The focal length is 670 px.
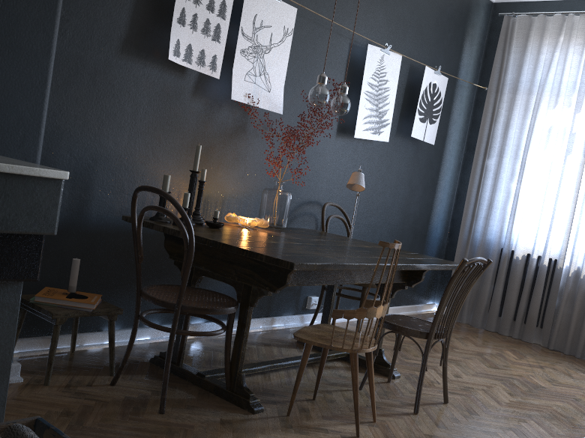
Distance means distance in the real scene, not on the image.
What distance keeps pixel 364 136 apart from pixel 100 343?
2.43 metres

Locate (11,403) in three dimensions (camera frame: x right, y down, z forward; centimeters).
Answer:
(-109, 72, 254)

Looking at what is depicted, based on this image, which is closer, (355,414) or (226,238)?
(355,414)

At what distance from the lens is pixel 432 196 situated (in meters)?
6.03

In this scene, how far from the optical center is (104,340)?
347 centimetres

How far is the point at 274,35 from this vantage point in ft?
13.0

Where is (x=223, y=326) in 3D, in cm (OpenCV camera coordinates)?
(-31, 48, 296)

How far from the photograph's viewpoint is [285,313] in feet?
15.3

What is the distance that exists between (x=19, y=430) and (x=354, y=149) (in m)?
3.69

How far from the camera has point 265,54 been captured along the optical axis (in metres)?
3.93

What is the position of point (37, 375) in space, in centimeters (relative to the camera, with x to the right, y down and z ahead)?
(-113, 69, 289)

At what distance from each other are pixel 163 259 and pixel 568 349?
3525 millimetres

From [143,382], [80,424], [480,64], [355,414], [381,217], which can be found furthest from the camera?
[480,64]

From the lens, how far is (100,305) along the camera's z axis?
3048mm

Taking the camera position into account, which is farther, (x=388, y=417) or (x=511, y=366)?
(x=511, y=366)

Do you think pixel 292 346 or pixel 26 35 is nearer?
pixel 26 35

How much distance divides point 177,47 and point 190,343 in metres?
1.66

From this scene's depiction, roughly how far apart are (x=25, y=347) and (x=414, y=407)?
1.91m

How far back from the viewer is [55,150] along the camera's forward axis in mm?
3097

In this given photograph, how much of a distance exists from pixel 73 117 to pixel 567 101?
417 centimetres

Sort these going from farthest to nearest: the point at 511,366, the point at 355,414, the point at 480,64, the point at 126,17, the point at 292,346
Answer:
the point at 480,64 → the point at 511,366 → the point at 292,346 → the point at 126,17 → the point at 355,414

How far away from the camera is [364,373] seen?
386 centimetres

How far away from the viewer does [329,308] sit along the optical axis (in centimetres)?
418
